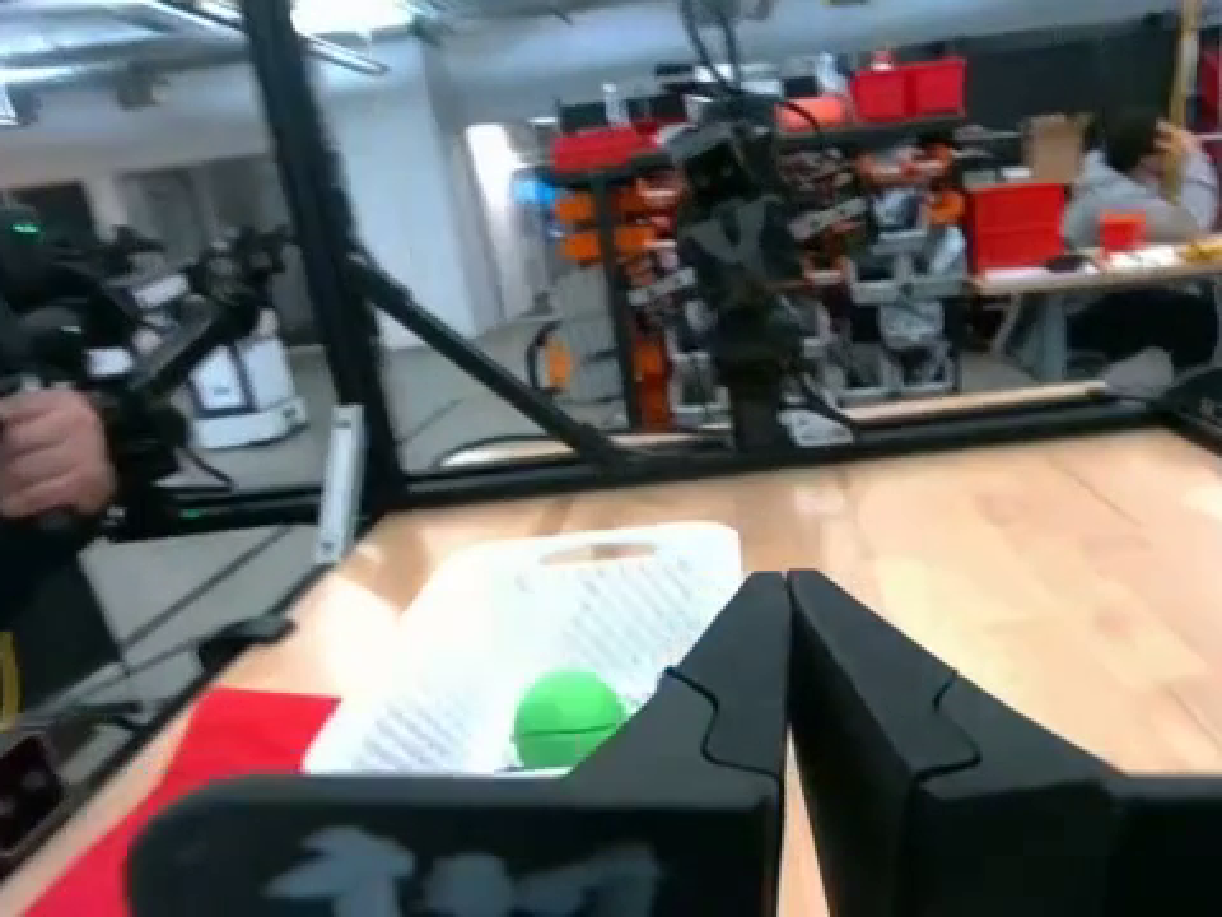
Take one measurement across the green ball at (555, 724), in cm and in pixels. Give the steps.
Actual span ≈ 4.7 cm
Edge pixels: (519, 761), (600, 680)
Span in the image = √((600 − 519)² + (761 − 680)²) = 115 px
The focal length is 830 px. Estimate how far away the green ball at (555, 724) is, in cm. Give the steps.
Depth = focal length × actual span / span in the image = 830 × 4.7 / 115 = 33.9 cm
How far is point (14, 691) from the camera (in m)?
1.79
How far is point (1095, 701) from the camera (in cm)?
37.4
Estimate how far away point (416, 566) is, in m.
0.61
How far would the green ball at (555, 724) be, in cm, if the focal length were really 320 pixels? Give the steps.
Depth = focal length × actual span / span in the image = 320 × 4.7 / 115 = 13.1 cm
